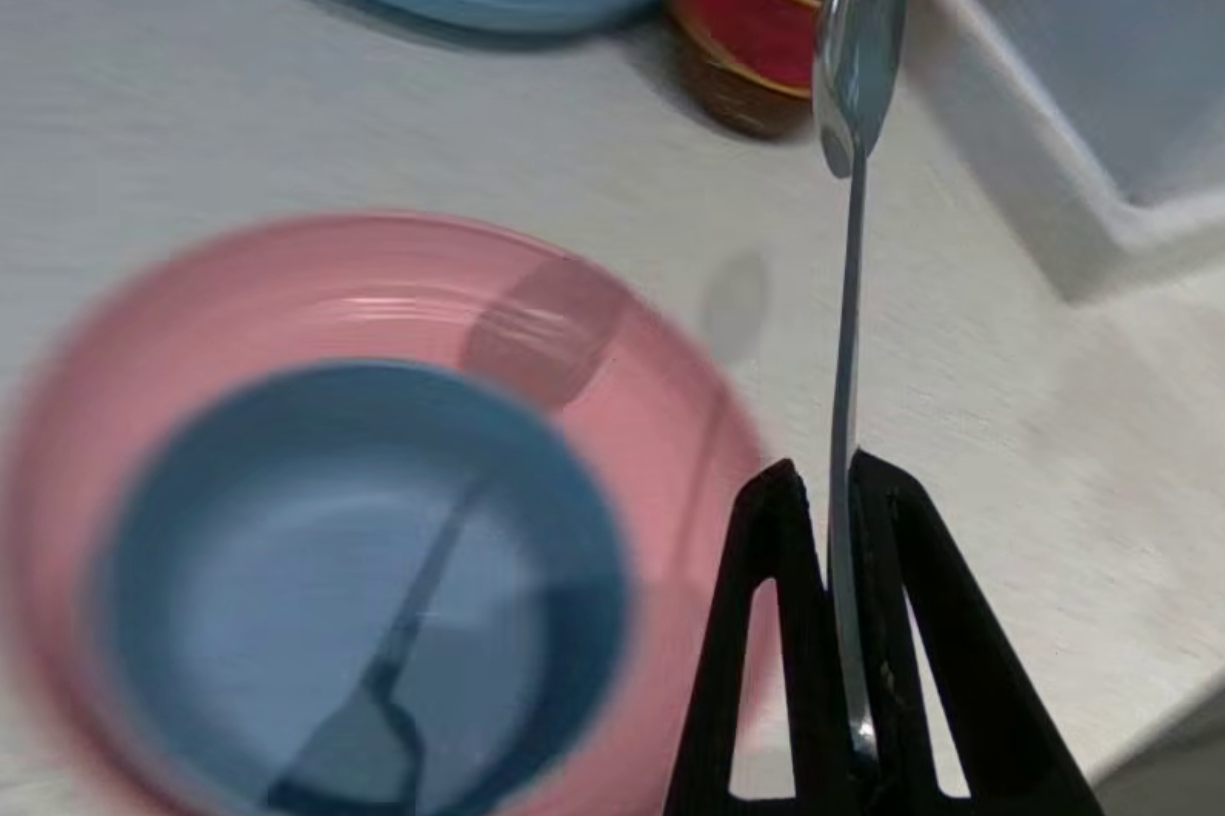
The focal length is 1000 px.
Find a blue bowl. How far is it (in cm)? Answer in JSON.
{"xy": [291, 508], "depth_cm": 27.9}
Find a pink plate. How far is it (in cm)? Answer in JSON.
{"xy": [353, 285], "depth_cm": 31.0}
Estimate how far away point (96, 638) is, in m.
0.24
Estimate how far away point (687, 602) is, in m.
0.31
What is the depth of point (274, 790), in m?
0.25
